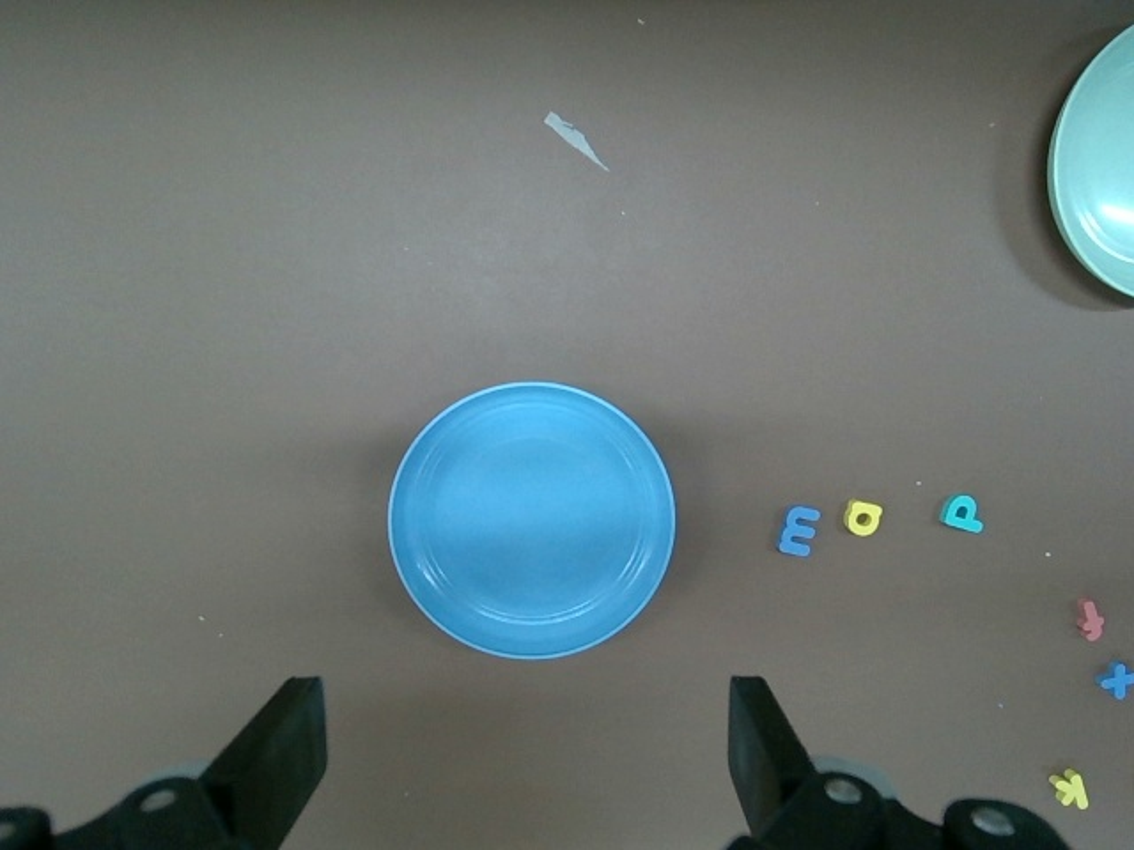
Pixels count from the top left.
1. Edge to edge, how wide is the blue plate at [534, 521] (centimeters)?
19.8
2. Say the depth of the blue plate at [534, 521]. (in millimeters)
493
